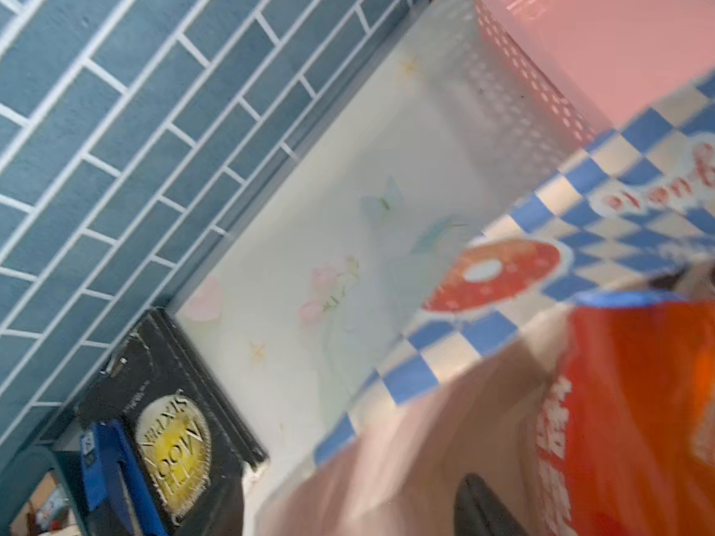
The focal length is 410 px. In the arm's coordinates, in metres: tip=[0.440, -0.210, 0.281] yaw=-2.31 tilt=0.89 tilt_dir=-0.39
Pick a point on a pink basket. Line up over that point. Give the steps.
Pink basket: at (603, 29)
Going straight down, the gripper lands at: (477, 429)
Gap right in the picture: about 0.145 m
Gap up in the picture: about 0.318 m
Picture right, in the arm's axes = (cos(yaw), sin(yaw)) = (cos(-2.31), sin(-2.31)) = (-0.674, -0.739)
Picture up, in the arm's axes = (-sin(yaw), cos(yaw)) = (0.739, -0.674)
Move = gap right * picture right + gap up * picture up = 0.145 * (-0.674, -0.739) + 0.318 * (0.739, -0.674) = (0.137, -0.321) m
Goal = tip + move = (0.440, -0.210) + (0.137, -0.321) = (0.577, -0.531) m
Distance to move = sqrt(0.137^2 + (-0.321)^2) = 0.349 m
Already lined up (within 0.02 m)? 0.349 >= 0.02, so no
